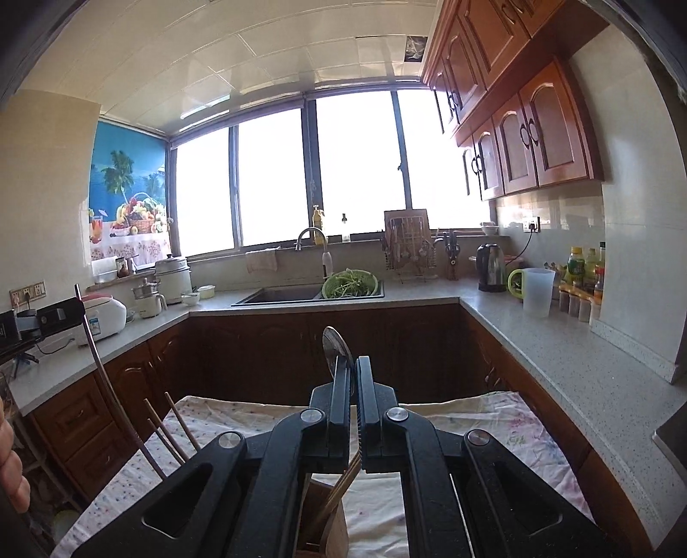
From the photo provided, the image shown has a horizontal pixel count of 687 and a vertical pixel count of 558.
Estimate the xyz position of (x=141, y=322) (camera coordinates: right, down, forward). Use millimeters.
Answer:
(-1149, 153, 1127)

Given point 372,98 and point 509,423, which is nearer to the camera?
point 509,423

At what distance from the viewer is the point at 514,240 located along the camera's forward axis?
145.6cm

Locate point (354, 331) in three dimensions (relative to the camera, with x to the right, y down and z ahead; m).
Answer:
(0.025, 0.171, 1.212)

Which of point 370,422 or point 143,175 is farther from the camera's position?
point 143,175

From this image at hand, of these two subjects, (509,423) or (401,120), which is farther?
(401,120)

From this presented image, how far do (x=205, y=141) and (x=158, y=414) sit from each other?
2.122 meters

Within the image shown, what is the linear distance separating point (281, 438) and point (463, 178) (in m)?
1.846

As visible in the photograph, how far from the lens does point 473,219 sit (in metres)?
1.700

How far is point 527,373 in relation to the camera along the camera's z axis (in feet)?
1.698

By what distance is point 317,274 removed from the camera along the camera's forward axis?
1710 millimetres

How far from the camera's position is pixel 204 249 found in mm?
1988

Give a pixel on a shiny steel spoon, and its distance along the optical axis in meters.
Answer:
[336, 346], 0.123 meters

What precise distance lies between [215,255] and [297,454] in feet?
7.142

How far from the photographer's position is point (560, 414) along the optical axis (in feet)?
1.162

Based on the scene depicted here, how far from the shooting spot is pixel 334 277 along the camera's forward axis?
58.75 inches

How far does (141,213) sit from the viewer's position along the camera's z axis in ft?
5.030

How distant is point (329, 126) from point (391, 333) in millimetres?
1561
